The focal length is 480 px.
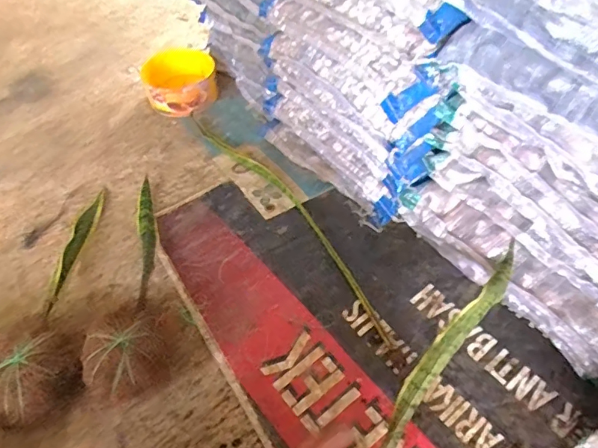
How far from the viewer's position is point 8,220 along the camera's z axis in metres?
0.81

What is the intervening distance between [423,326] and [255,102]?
0.54m

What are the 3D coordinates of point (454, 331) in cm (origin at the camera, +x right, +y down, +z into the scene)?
(17.7, 12.3, 54.4)

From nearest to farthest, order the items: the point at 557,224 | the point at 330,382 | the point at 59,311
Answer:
the point at 557,224 < the point at 330,382 < the point at 59,311

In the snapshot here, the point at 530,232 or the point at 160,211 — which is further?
the point at 160,211

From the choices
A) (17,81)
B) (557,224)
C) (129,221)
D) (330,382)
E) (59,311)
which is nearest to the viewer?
(557,224)

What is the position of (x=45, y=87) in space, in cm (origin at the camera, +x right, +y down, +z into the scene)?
(-55.0, -29.5, 103.8)

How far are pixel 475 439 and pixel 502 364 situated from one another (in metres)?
0.11

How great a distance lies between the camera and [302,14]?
0.64 m

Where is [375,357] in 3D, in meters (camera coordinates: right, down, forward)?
(0.100, 0.174, 0.627)

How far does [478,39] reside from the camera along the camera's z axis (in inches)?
18.46

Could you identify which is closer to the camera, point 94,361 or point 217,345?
point 94,361

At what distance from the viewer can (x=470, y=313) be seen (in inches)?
21.81

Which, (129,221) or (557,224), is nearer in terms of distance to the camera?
(557,224)

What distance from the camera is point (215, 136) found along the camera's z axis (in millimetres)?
888

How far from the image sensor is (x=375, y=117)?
602mm

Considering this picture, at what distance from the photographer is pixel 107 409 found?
59.4 cm

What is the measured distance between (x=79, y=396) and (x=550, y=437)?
1.859 feet

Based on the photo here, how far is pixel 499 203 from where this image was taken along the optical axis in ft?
2.00

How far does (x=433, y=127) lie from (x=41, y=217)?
64.6 centimetres

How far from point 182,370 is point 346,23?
48.2cm

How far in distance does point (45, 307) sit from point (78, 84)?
58.6cm

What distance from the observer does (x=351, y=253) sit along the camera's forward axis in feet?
2.37
